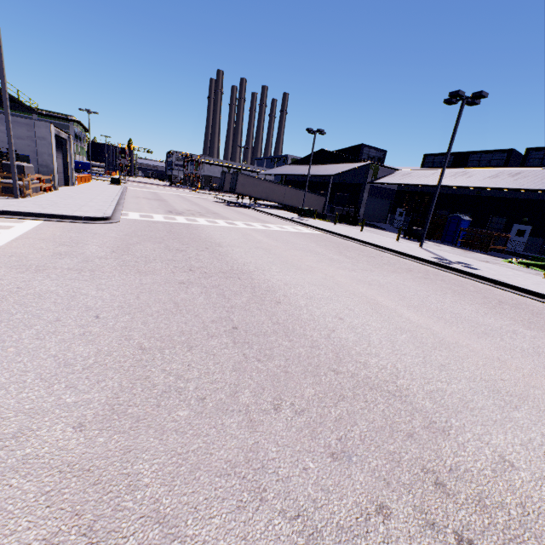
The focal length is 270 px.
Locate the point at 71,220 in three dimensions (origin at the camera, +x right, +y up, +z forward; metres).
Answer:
(-9.20, 2.40, 12.50)

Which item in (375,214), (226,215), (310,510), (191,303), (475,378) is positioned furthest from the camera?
(375,214)

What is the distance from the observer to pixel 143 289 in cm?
632

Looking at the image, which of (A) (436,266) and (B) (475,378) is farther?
(A) (436,266)

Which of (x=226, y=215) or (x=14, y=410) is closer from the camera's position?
(x=14, y=410)

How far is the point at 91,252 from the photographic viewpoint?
848 centimetres

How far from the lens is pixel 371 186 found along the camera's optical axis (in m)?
37.4

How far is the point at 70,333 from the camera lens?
430 centimetres

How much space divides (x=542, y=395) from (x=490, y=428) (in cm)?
183

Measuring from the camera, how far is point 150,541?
2.00m

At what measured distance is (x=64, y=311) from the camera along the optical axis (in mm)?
4918

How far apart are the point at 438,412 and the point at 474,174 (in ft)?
111

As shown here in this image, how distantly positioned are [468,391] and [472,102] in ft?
69.0

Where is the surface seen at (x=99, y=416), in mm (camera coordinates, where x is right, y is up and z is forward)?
(-1871, -1558, 2941)

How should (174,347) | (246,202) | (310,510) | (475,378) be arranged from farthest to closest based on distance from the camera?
(246,202)
(475,378)
(174,347)
(310,510)

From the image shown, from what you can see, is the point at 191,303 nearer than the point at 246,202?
Yes

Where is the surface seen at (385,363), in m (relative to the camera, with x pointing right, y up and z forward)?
(1.98, -1.59, 4.78)

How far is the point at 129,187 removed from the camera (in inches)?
1781

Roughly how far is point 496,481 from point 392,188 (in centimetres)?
4178

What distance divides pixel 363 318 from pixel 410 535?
4.49m

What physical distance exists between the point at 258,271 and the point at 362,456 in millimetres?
6667

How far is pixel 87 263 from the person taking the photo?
748cm

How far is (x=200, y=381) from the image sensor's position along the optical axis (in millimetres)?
3693
